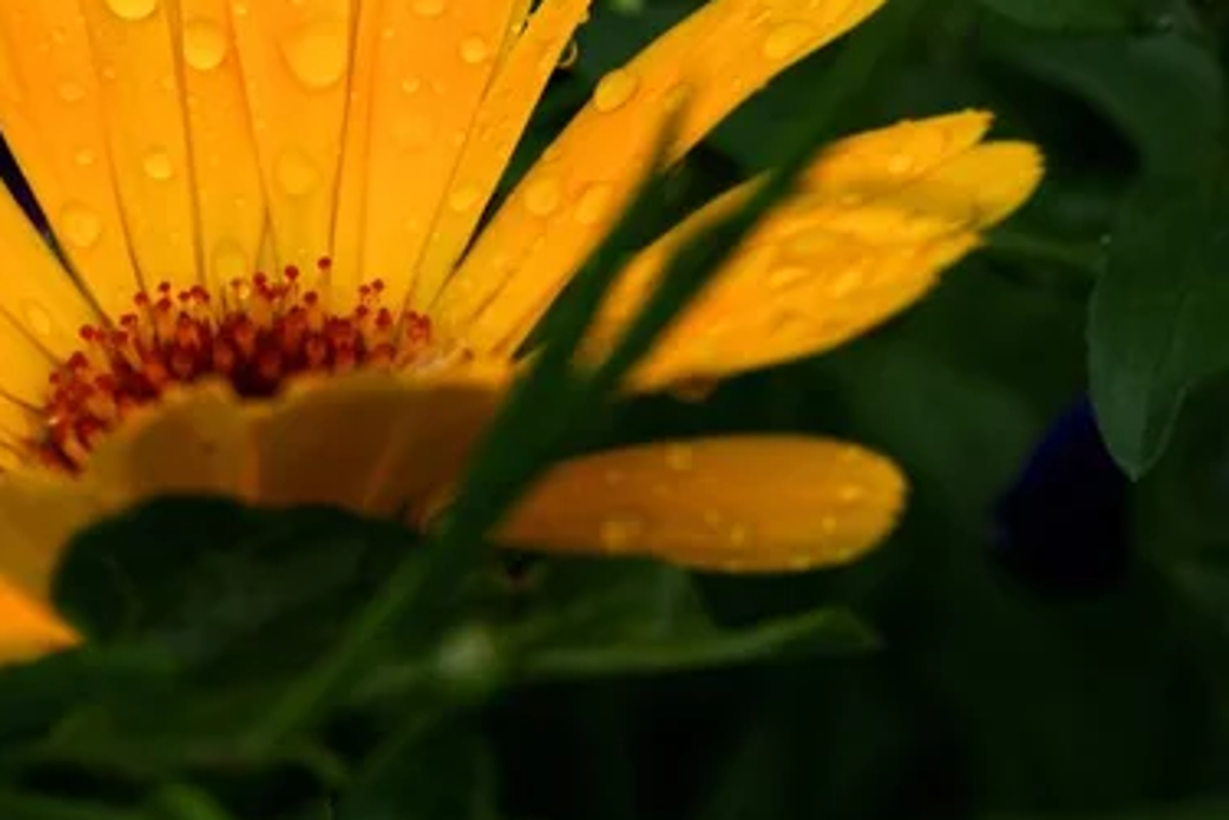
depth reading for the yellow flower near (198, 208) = 19.7 centimetres.
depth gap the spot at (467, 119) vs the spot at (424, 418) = 3.2 centimetres.
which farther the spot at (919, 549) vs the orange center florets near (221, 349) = The spot at (919, 549).
